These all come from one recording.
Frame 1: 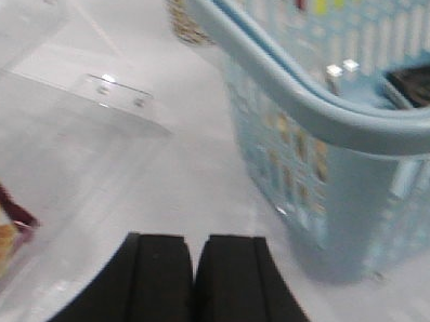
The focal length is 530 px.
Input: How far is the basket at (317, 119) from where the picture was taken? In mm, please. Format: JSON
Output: {"result_mm": 261}
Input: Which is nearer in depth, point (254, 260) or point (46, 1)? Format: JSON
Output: {"result": "point (254, 260)"}
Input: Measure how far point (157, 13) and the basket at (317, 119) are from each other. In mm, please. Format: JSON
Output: {"result_mm": 472}
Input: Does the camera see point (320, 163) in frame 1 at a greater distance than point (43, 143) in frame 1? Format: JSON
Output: {"result": false}
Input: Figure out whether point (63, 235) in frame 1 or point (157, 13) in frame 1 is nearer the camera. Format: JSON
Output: {"result": "point (63, 235) in frame 1"}
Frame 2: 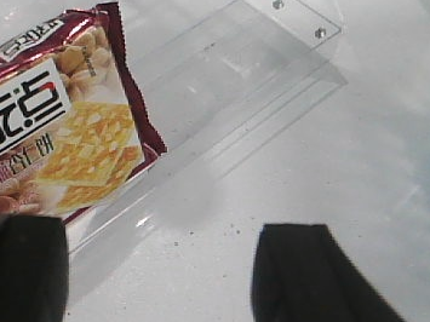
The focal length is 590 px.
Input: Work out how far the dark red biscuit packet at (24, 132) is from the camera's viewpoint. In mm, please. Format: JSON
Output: {"result_mm": 310}
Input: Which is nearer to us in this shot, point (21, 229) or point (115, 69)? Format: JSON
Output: {"result": "point (21, 229)"}
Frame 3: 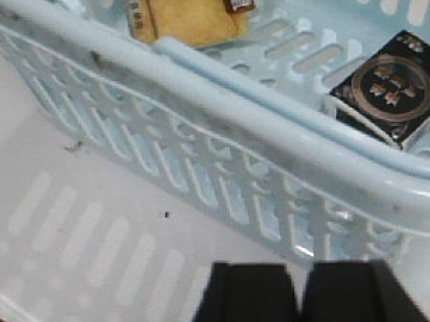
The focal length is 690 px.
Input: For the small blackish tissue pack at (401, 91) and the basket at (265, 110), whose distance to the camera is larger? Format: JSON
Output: {"result": "small blackish tissue pack"}
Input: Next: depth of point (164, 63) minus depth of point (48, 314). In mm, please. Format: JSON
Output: {"result_mm": -159}
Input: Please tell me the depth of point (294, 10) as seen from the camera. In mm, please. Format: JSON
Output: {"result_mm": 466}
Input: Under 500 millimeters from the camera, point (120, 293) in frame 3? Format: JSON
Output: {"result": true}
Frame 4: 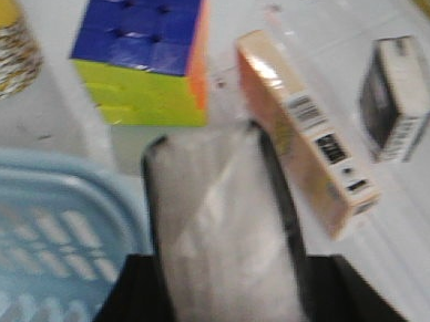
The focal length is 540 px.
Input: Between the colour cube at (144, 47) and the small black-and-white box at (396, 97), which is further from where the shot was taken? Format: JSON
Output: {"result": "colour cube"}
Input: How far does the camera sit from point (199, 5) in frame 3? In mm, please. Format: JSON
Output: {"result_mm": 419}
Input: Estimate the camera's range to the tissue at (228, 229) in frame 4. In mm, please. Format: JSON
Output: {"result_mm": 101}
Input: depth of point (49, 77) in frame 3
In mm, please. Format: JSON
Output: {"result_mm": 349}
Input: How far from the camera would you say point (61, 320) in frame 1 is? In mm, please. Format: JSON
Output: {"result_mm": 80}
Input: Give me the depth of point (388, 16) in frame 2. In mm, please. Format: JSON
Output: {"result_mm": 513}
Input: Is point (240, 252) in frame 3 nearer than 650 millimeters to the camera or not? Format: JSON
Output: {"result": true}
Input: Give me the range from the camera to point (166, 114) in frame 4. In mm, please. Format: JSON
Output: {"result_mm": 456}
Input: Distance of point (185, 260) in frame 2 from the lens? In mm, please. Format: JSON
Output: {"result_mm": 380}
